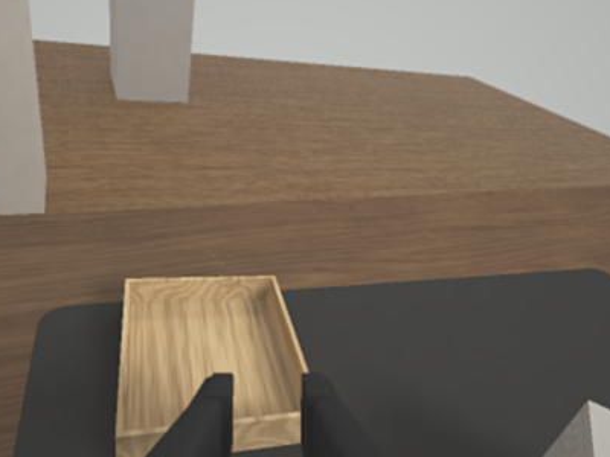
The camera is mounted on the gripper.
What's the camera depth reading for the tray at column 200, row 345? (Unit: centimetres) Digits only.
24.8
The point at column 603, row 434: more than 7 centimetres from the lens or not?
yes
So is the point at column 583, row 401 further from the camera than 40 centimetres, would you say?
no
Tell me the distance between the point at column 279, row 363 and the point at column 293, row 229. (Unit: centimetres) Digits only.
14.5
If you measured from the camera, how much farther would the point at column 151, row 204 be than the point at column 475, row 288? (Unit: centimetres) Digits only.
154.3
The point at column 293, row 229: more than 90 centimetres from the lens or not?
no
